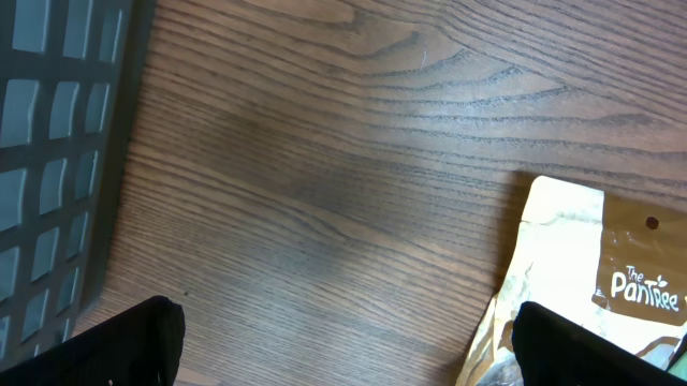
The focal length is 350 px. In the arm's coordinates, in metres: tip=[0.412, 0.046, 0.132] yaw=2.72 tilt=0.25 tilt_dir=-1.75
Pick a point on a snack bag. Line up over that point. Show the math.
Snack bag: pixel (597, 267)
Going straight down, the gripper lands at: (356, 199)
Gap right in the image ≈ 0.152 m
Gap up in the image ≈ -0.036 m
Image right, in the arm's axes = (cos(yaw), sin(yaw)) = (cos(2.72), sin(2.72)) = (-0.912, 0.409)
Image up, in the arm's axes = (-sin(yaw), cos(yaw)) = (-0.409, -0.912)
Move = gap right * image right + gap up * image up = 0.152 * (-0.912, 0.409) + (-0.036) * (-0.409, -0.912) = (-0.124, 0.095) m
Goal = tip + move = (0.412, 0.046) + (-0.124, 0.095) = (0.288, 0.141) m
Distance to move = sqrt((-0.124)^2 + 0.095^2) = 0.156 m
Lined up before the move (within 0.02 m)? 0.156 >= 0.02, so no
